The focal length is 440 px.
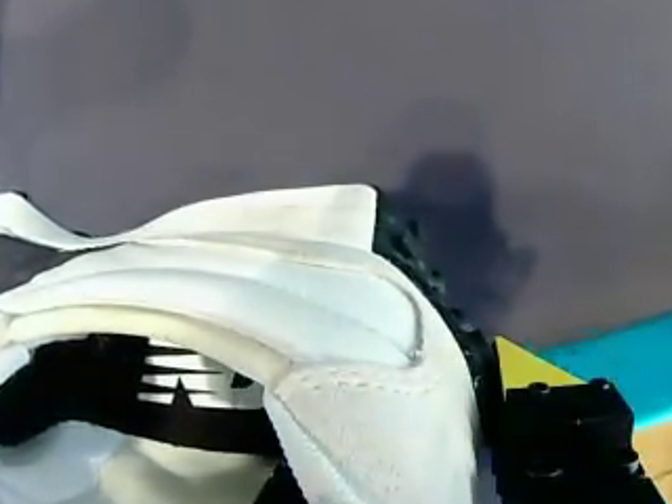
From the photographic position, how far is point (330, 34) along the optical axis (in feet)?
1.079

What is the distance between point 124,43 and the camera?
375 millimetres

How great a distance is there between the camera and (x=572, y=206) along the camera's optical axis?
0.317 m

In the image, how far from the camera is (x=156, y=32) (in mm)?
364

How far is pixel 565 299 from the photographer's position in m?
0.336

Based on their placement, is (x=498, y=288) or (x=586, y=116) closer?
(x=586, y=116)

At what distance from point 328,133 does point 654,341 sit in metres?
0.319

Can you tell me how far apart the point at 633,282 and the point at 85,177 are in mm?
543

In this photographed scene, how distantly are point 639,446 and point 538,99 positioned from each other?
368 mm

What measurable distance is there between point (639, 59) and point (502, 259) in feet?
0.680

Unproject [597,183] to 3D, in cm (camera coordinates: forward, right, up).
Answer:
(30.7, 20.8, 5.1)

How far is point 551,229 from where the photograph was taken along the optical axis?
1.066ft

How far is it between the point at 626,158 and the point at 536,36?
0.127 meters

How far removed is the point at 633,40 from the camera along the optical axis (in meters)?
0.271

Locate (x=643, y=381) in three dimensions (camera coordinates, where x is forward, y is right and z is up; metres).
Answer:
(0.246, 0.204, -0.101)

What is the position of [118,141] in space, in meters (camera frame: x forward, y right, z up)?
(0.396, -0.223, 0.096)

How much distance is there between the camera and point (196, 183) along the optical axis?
38.4 cm

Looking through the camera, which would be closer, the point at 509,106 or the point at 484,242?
the point at 509,106

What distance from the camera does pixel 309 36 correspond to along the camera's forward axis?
333 mm

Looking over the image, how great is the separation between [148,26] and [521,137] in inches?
14.30
